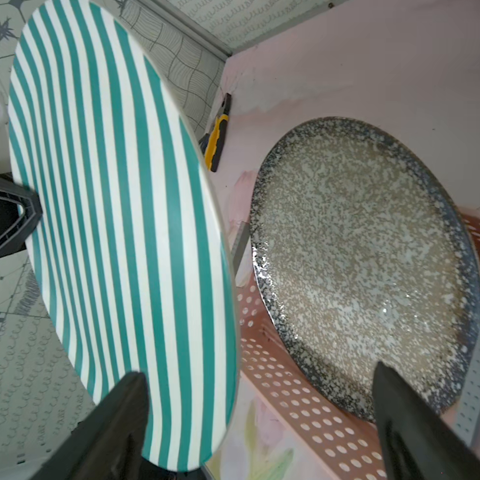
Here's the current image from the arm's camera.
How far off is the speckled plate located at (359, 259) from the hand's fingertips?
(1) 249mm
(2) 133mm
(3) 71mm
(4) 465mm
Answer: 1
How far apart are the fingertips and the pink perforated basket located at (314, 421)?
(1) 129mm
(2) 90mm
(3) 185mm
(4) 266mm
Answer: 4
